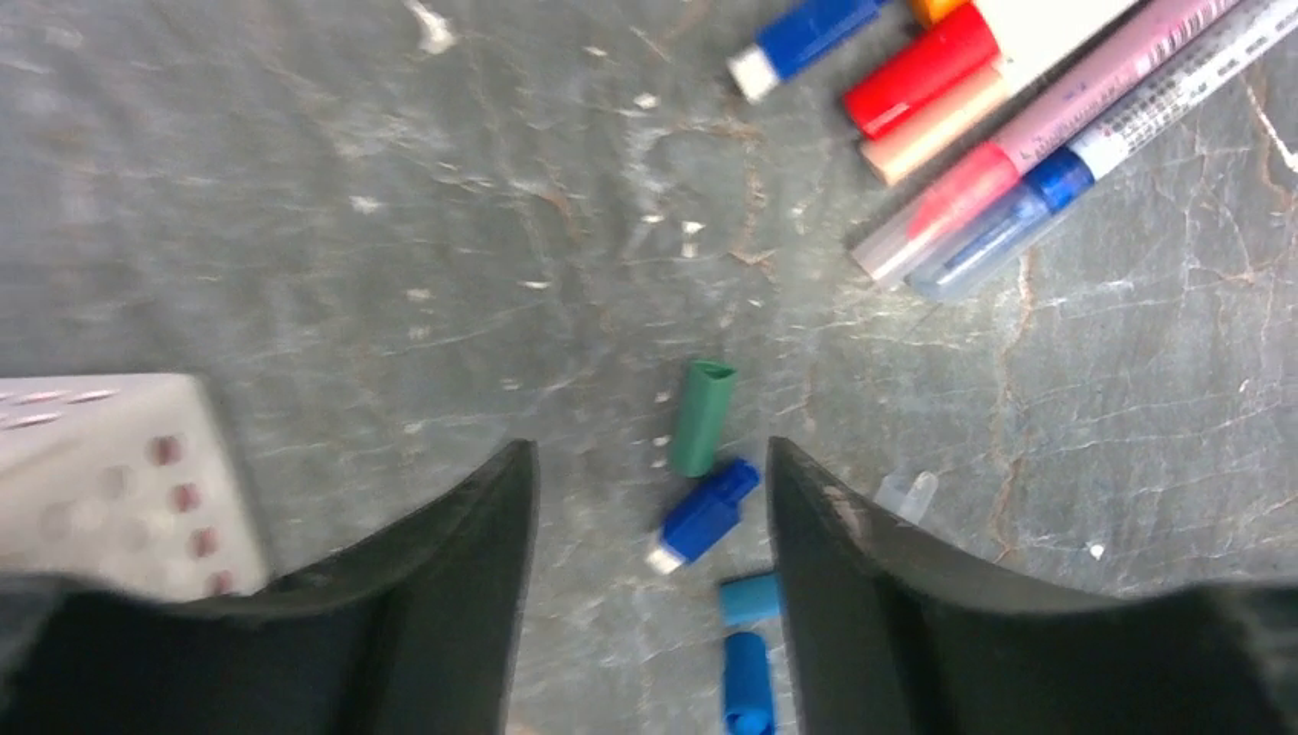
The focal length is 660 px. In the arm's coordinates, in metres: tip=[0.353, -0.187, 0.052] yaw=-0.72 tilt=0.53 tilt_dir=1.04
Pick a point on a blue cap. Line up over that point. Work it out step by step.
Blue cap: pixel (750, 697)
Going straight down, the gripper lands at: (666, 391)
Error right in the picture ≈ 0.026 m
Error up in the picture ≈ -0.086 m
Picture right, in the arm's axes = (cos(yaw), sin(yaw)) = (cos(-0.72), sin(-0.72)) = (0.752, -0.659)
Picture up, in the arm's axes = (-sin(yaw), cos(yaw)) = (0.659, 0.752)
Move = error right × picture right + error up × picture up = 0.026 × (0.752, -0.659) + (-0.086) × (0.659, 0.752) = (-0.037, -0.082) m
Target = tip + move = (0.353, -0.187) + (-0.037, -0.082) = (0.316, -0.269) m
Distance to move = √((-0.037)² + (-0.082)²) = 0.090 m
Lined up before moving (within 0.02 m)? 0.090 ≥ 0.02, so no
